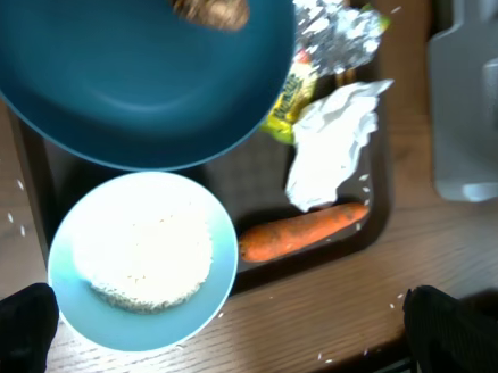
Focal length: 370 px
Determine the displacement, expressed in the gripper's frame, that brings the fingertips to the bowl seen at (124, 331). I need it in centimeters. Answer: left 7.5, down 13.5 and forward 10.8
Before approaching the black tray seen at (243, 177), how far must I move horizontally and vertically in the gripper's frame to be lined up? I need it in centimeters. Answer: right 0.8 and down 6.6
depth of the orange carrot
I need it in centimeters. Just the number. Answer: 29.1
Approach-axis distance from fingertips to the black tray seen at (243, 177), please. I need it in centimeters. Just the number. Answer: 20.4
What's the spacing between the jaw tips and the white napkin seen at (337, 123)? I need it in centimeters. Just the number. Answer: 24.1
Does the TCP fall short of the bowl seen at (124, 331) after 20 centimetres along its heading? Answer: no
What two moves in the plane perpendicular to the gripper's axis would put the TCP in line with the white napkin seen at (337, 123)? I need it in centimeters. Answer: right 8.5 and down 2.5
